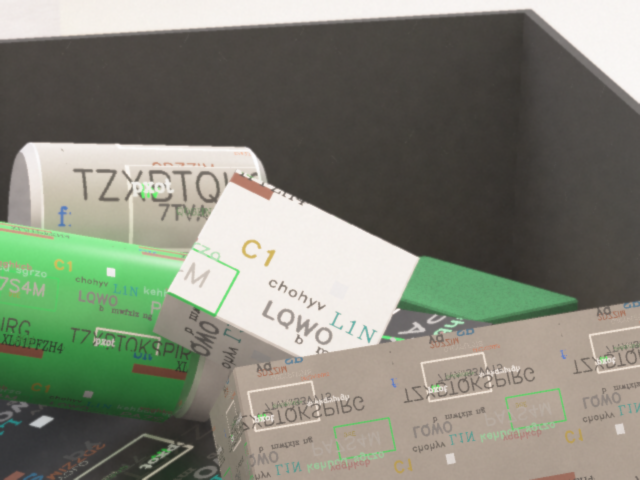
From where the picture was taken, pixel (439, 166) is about 1.28 metres away.
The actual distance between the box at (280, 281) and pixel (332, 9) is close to 3.05 metres.
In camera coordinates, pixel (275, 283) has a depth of 0.94 metres.
